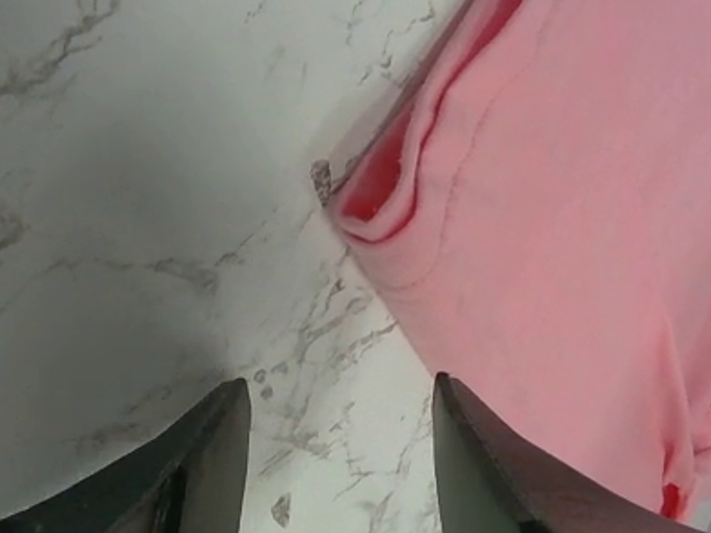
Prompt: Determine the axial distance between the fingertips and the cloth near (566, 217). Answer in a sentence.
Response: The axial distance from the jaws to the cloth near (566, 217) is 10.2 cm.

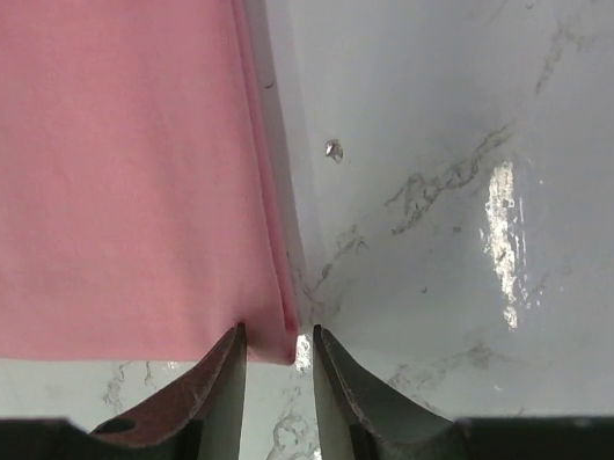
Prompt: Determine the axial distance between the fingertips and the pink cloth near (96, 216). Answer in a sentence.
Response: The axial distance from the jaws to the pink cloth near (96, 216) is 3.9 cm.

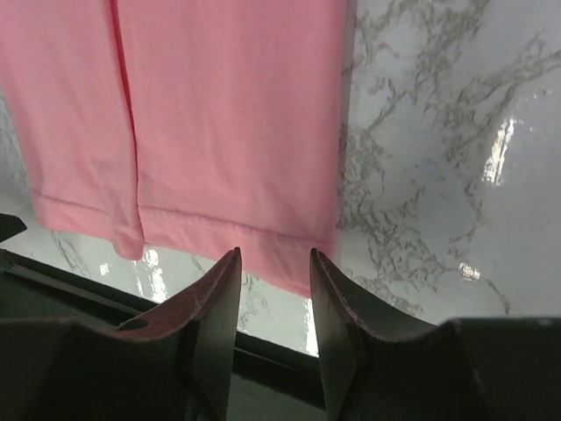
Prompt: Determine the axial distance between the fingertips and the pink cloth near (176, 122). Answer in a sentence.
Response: The axial distance from the jaws to the pink cloth near (176, 122) is 6.3 cm.

